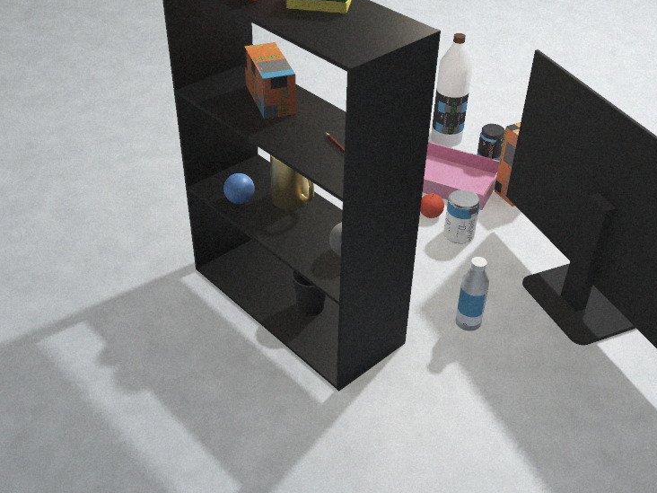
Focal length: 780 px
What's the spatial distance between the bottle near (451, 94) and the ball near (239, 188)? Give it in m. Reply in plain English.
=> The ball near (239, 188) lies at a distance from the bottle near (451, 94) of about 0.79 m.
What's the spatial distance between the spot at pixel (590, 291) and the monitor near (603, 215)? Give it in m. Reply in plain English.
=> The monitor near (603, 215) lies at a distance from the spot at pixel (590, 291) of about 0.21 m.
What's the spatial distance between the spot at pixel (495, 25) and the spot at pixel (164, 127)? Give it in m. Reply in plain English.
=> The spot at pixel (164, 127) lies at a distance from the spot at pixel (495, 25) of about 1.29 m.
What's the spatial distance between the spot at pixel (356, 30) and the spot at pixel (510, 223)? Give it in m. Reply in plain English.
=> The spot at pixel (510, 223) lies at a distance from the spot at pixel (356, 30) of about 0.90 m.
